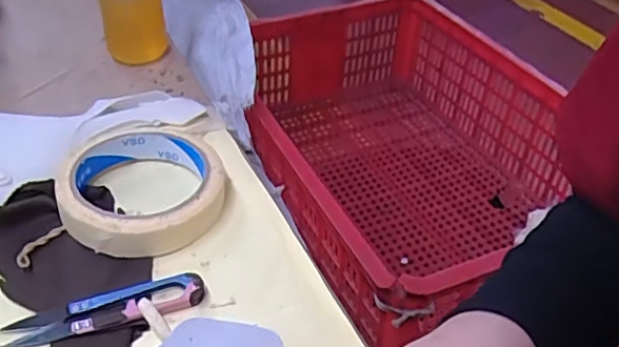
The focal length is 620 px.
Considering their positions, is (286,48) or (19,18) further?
(286,48)

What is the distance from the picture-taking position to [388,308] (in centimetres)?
65.7

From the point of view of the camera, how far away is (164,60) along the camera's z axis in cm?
50.7

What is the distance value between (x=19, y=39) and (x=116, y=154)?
21.7cm

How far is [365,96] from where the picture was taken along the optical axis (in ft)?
3.915

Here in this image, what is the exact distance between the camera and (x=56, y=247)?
1.174 ft

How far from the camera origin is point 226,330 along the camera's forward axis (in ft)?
1.038

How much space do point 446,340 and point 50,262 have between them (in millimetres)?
223

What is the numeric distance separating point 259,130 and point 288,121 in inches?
9.07

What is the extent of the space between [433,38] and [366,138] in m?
0.219

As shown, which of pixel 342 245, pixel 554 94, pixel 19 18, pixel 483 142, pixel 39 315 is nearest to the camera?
pixel 39 315

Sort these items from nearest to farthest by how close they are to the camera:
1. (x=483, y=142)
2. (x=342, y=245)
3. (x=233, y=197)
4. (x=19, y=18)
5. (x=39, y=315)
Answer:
(x=39, y=315) < (x=233, y=197) < (x=19, y=18) < (x=342, y=245) < (x=483, y=142)

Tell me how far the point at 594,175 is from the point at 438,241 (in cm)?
57.3

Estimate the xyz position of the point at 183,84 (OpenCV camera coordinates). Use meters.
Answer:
(-0.100, -0.071, 0.492)

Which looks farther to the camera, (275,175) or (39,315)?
(275,175)

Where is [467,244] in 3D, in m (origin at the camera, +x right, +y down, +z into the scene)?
(0.227, 0.102, 0.909)

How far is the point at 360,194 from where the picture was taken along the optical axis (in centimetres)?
98.6

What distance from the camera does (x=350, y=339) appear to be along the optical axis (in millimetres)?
316

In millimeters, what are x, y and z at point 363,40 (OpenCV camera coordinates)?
(99, -245, 1146)

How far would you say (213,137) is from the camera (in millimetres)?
443

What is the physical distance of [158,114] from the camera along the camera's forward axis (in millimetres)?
451

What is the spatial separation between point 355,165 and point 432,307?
16.53 inches

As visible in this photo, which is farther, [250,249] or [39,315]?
[250,249]
